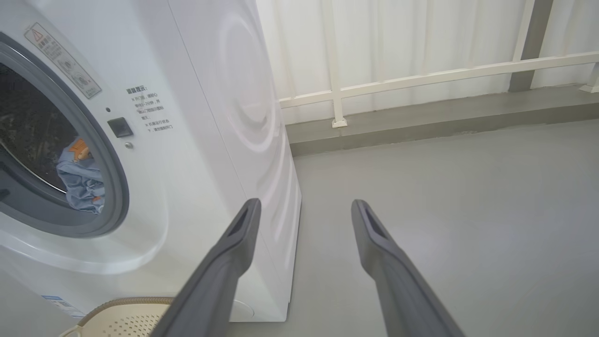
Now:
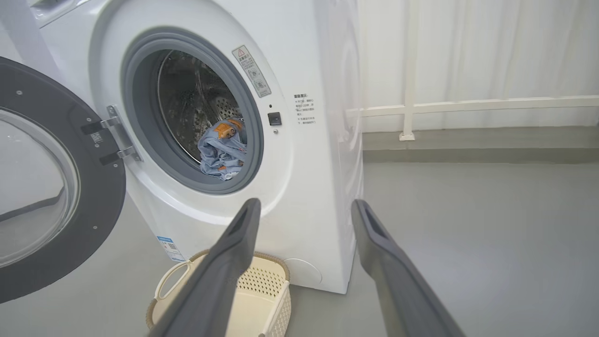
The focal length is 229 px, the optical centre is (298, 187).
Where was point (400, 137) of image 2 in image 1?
[333, 124]
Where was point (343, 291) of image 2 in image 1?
[282, 318]
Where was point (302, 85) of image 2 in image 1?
[133, 74]
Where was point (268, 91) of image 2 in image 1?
[97, 89]
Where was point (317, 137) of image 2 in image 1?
[182, 147]
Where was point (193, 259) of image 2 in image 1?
[83, 322]
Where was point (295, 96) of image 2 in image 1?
[128, 91]
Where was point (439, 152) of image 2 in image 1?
[372, 135]
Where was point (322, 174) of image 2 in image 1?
[207, 195]
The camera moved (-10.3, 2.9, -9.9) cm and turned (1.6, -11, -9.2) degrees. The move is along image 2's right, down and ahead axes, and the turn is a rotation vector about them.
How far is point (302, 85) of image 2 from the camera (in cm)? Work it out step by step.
Match in image 1: (133, 74)
Lens distortion: small
Corrected for the turn = (133, 74) rotated by (-1.6, 11, 9.2) degrees = (210, 74)
Shift in x = 210 - 302 = -92 px
Pixels from centre = 210 - 298 = -88 px
Depth = (focal length * move right - pixels from centre * move ahead) / shift = (229 * (-10.3) - (-88) * (-9.9)) / (-92) = (-2358.7 - 871.2) / (-92) = -3229.9 / (-92) = 35.1 cm
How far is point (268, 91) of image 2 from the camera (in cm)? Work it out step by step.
Match in image 1: (97, 89)
Lens distortion: too large to triangulate
Depth ≈ 38.3 cm
